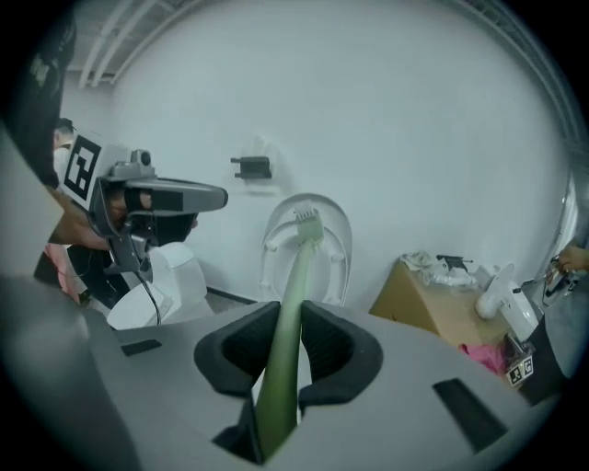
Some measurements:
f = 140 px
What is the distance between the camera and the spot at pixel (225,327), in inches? 2.5
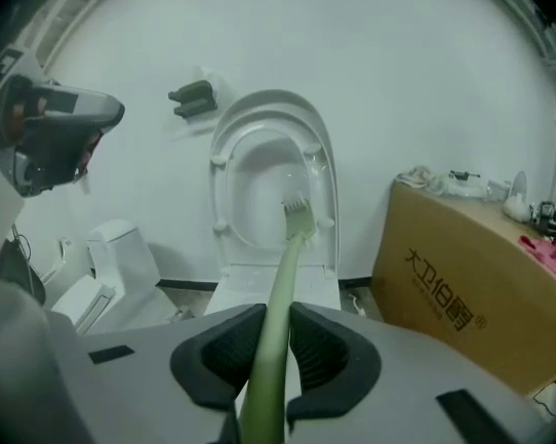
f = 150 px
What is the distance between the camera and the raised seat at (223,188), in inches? 16.8
